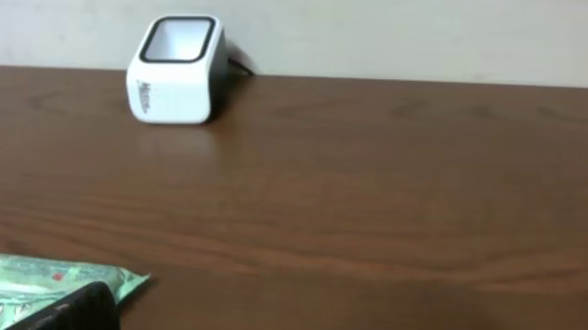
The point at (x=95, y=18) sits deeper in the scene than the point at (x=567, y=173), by 246 mm.
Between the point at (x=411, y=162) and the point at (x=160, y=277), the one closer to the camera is the point at (x=160, y=277).
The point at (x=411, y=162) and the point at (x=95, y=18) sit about 466 mm from each other.
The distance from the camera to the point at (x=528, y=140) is 447 mm.
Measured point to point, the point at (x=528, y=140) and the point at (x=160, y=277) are 360 mm apart.
